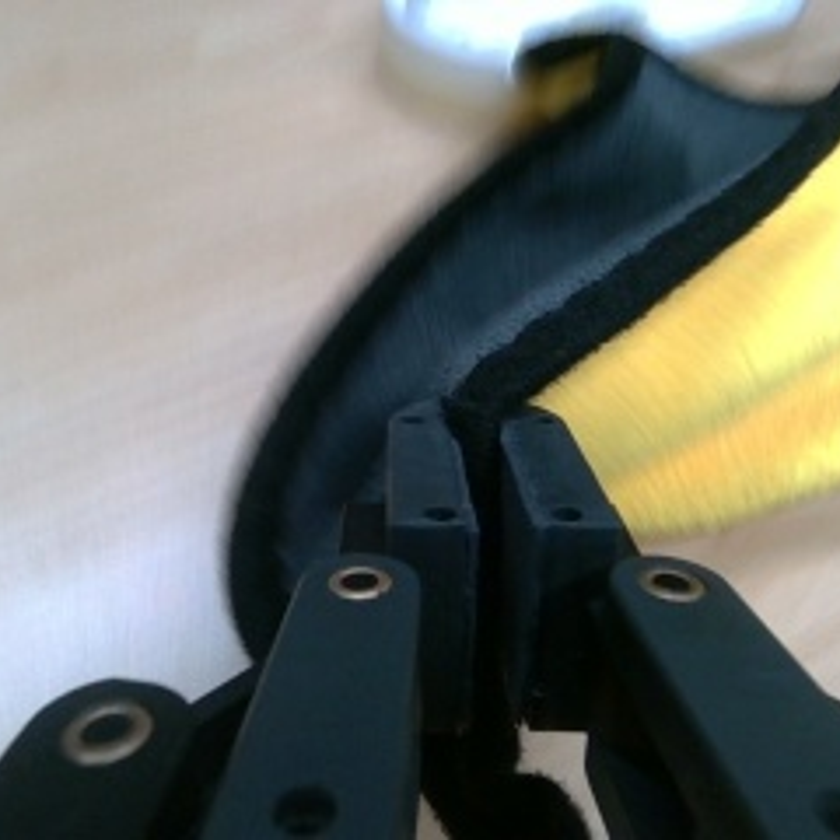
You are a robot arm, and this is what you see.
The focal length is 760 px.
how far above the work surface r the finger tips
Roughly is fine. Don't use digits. four centimetres
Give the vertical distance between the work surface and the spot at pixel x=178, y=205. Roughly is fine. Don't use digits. zero centimetres
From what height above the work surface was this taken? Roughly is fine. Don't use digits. fourteen centimetres
